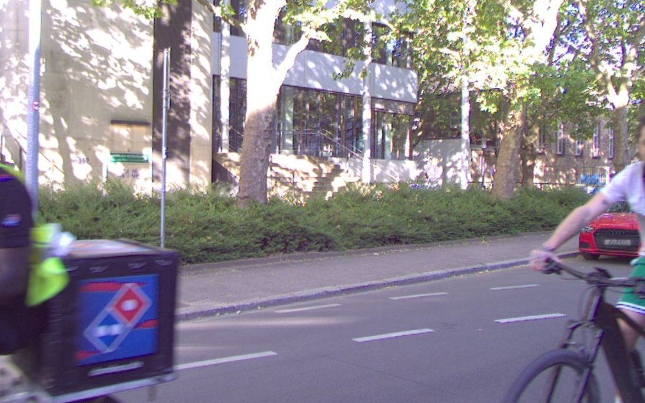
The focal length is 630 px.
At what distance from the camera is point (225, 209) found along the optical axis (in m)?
11.1

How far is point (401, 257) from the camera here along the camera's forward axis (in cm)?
1202

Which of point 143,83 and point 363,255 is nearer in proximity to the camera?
point 363,255

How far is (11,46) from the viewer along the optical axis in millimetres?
15571

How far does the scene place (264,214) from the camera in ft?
36.4

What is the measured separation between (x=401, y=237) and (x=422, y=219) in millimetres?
1059

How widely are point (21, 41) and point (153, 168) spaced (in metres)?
4.92

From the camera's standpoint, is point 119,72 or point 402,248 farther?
point 119,72

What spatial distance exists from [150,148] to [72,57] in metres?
3.31

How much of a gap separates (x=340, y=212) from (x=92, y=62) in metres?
8.29

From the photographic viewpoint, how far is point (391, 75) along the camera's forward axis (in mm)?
33681

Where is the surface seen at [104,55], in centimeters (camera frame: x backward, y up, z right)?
(-1684, 387, -600)

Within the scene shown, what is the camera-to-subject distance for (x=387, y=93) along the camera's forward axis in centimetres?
3346

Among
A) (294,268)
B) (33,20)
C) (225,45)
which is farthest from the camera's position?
(225,45)

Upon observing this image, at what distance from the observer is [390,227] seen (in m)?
13.3

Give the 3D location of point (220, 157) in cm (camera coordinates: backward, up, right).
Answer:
(-2071, 141, -335)

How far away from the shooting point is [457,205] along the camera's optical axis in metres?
16.1

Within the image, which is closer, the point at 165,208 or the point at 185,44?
the point at 165,208

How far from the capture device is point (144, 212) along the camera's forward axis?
407 inches

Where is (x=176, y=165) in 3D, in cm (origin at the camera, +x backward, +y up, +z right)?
(-1870, 104, -437)

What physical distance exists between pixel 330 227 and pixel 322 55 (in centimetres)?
1856

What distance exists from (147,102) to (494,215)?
9874mm

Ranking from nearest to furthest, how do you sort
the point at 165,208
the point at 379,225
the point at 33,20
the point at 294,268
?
the point at 33,20 < the point at 165,208 < the point at 294,268 < the point at 379,225
